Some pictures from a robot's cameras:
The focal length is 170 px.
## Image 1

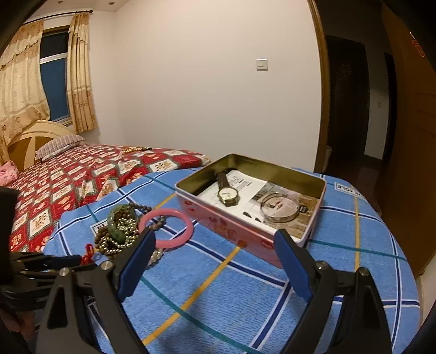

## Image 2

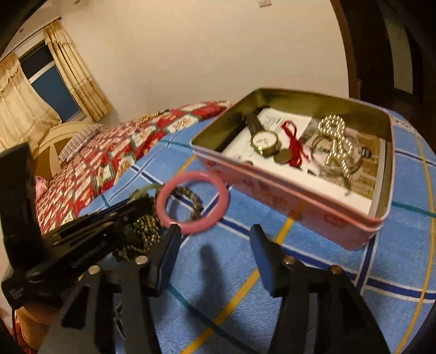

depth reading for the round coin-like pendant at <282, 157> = 172 millimeters
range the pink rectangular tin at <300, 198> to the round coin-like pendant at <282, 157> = 84 millimeters
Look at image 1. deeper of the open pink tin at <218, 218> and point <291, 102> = point <291, 102>
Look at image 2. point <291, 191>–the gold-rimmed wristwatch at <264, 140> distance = 104 millimeters
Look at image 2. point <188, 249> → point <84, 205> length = 321 millimeters
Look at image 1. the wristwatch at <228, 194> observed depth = 279 millimeters
